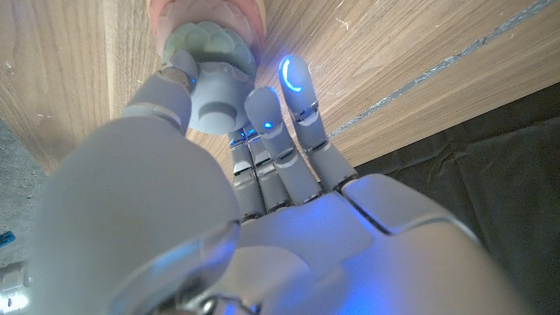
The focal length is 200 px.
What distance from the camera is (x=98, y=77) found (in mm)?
211

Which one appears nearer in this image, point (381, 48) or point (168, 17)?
point (168, 17)

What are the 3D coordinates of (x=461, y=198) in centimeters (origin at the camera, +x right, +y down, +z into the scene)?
(39.7, 7.1, 41.7)

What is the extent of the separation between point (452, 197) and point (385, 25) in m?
0.412

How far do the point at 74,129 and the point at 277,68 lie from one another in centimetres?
30.7

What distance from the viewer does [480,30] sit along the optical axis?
0.719 feet

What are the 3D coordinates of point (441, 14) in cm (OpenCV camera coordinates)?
(16.6, -13.6, 19.6)

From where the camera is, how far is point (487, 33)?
0.225 meters

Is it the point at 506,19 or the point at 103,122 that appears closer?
the point at 506,19

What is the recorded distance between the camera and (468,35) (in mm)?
224

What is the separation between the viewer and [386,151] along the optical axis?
1.754 ft

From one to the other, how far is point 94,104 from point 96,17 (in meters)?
0.127

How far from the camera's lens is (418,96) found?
12.57 inches

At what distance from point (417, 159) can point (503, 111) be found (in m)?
0.165

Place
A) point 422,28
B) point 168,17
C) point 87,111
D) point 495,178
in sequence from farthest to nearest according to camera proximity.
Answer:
point 495,178 > point 87,111 > point 422,28 > point 168,17

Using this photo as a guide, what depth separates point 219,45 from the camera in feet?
0.404

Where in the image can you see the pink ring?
[206,18]

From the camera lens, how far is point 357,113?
0.343 metres
